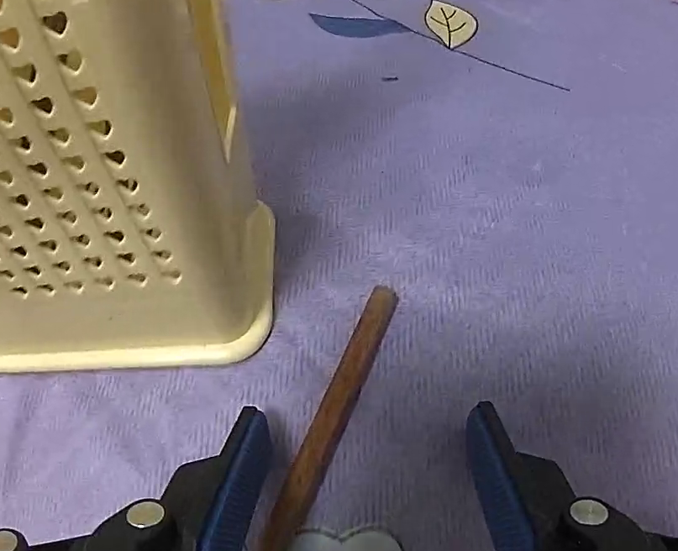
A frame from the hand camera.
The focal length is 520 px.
Query: Given 53 cm, is the point at column 570, row 28 nearer the camera than that? Return JSON.
Result: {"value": true}
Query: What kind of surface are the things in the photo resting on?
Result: They are resting on a purple cloth with a printed leaf design.
Query: I'd like the distance from the camera to the brown chopstick at column 304, row 491. I need it in centimetres. Return JSON.
Result: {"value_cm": 11.6}
Query: Distance of the point at column 527, row 329 relative to the brown chopstick at column 304, row 491 in centimetres? Return JSON.
Result: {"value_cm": 7.5}
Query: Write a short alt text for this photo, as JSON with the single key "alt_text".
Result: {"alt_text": "A brown stick lies between two gripper fingers, near a cream plastic container with rows of holes, on a purple cloth."}
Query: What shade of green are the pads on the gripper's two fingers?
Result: They are blue, not green.
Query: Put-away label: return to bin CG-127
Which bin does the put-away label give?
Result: Bin CG-127
